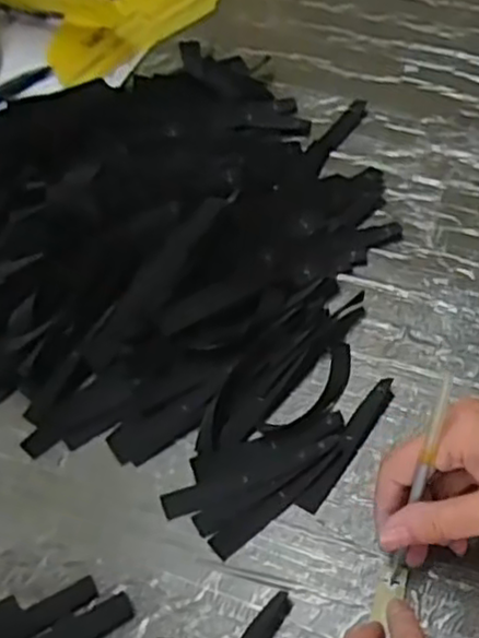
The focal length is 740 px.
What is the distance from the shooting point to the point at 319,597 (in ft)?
1.211

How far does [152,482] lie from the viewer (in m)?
0.426

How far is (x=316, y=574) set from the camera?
37.7 centimetres

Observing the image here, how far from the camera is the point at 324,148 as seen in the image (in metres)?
0.549

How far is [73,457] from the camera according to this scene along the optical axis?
445 millimetres

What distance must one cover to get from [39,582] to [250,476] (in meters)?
0.128

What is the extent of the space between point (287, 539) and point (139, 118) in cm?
31.4

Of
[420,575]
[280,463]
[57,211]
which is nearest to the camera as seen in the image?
[420,575]

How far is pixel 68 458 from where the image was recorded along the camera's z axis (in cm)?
44.6

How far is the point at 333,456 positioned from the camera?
1.342ft

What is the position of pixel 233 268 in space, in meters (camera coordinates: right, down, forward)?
(-0.001, -0.028, 0.477)

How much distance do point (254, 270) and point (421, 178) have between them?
0.138 metres

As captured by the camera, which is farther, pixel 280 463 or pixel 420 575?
pixel 280 463

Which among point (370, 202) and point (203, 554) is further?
point (370, 202)

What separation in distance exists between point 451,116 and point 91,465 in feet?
1.137

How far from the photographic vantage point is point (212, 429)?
16.97 inches

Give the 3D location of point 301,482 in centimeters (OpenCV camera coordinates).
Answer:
(3.5, 9.3, 40.4)

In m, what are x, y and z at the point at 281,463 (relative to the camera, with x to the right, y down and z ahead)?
(0.024, 0.083, 0.413)

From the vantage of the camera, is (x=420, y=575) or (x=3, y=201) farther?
(x=3, y=201)

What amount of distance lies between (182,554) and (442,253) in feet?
0.818

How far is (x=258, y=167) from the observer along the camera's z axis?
1.741 feet

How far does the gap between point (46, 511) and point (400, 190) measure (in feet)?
1.007

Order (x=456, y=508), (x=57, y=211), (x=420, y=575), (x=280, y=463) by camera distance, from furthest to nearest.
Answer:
(x=57, y=211)
(x=280, y=463)
(x=420, y=575)
(x=456, y=508)
